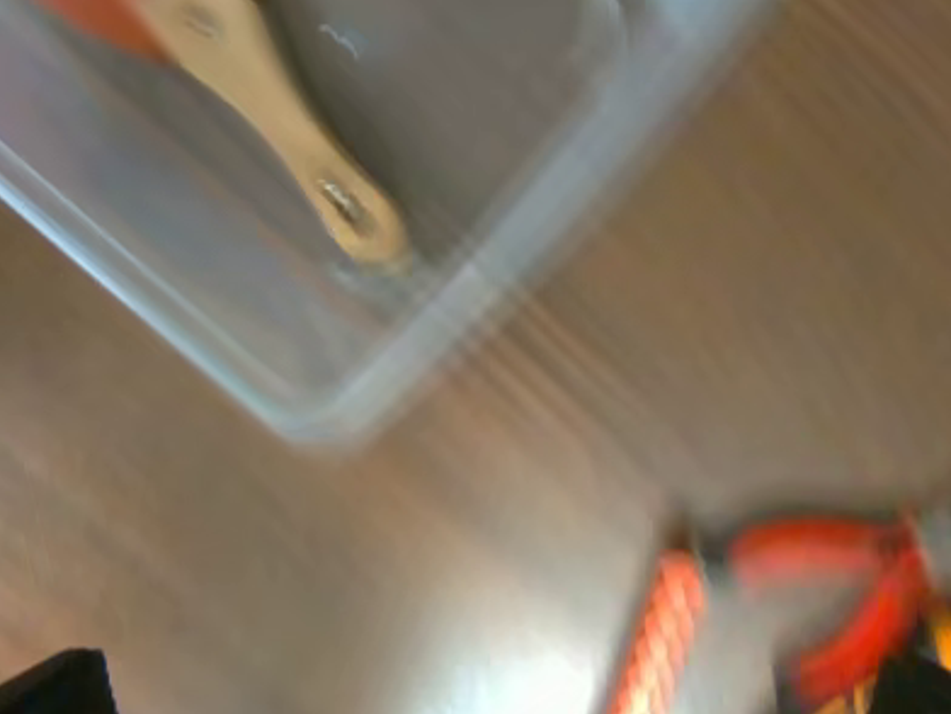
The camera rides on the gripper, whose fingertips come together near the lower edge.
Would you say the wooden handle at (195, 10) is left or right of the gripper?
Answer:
left
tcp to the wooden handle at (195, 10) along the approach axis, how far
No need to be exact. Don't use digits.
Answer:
twenty-four centimetres
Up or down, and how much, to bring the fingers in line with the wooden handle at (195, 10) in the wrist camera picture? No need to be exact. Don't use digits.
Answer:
up by eight centimetres
